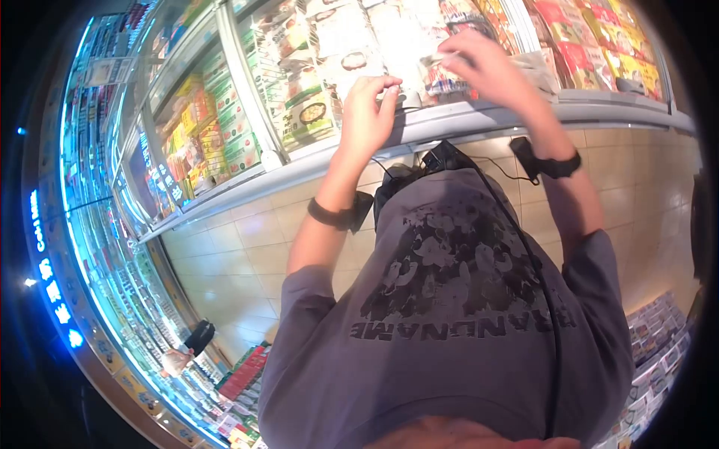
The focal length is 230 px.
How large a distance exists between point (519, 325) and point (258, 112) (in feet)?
2.008

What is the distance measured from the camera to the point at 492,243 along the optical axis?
0.269m

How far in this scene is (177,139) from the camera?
1123 mm

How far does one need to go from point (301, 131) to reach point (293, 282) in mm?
547

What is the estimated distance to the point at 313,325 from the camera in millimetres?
268

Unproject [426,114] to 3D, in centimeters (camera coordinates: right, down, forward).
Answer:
(12.8, -20.9, 37.9)

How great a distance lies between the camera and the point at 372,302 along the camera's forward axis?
265 millimetres

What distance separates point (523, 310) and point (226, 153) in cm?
125.8

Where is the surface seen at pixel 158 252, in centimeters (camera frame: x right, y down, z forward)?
(-372.0, 46.9, 309.1)

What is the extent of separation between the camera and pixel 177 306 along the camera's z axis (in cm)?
337.8

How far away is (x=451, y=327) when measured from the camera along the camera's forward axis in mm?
189

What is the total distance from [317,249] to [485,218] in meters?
0.277

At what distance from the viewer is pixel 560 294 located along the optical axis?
0.508ft

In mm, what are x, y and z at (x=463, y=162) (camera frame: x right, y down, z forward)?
(290, -177, 567)

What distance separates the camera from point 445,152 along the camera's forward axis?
1.999 ft

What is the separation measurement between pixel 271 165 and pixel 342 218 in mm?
294

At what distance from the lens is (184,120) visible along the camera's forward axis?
38.51 inches
